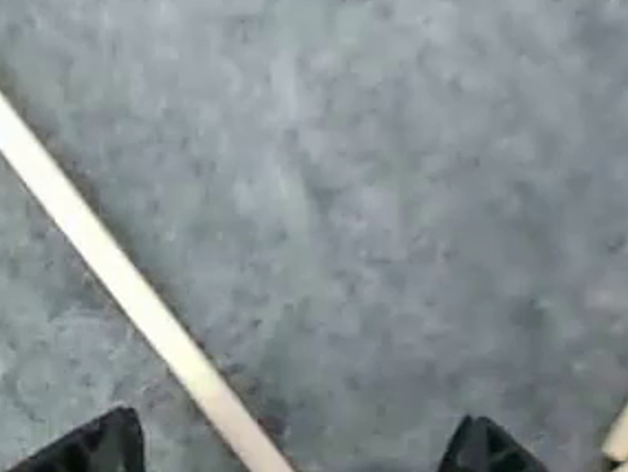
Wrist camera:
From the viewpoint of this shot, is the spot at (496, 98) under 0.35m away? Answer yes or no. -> yes
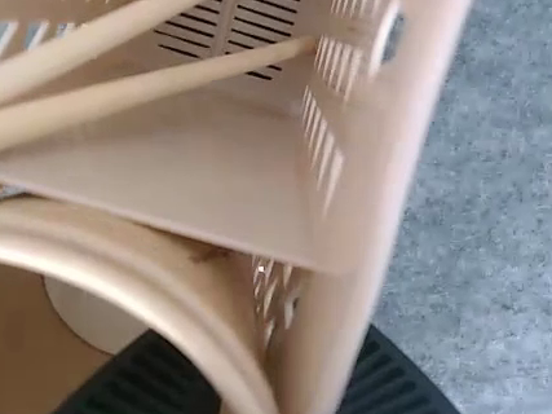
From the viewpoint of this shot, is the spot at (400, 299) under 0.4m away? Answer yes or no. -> yes
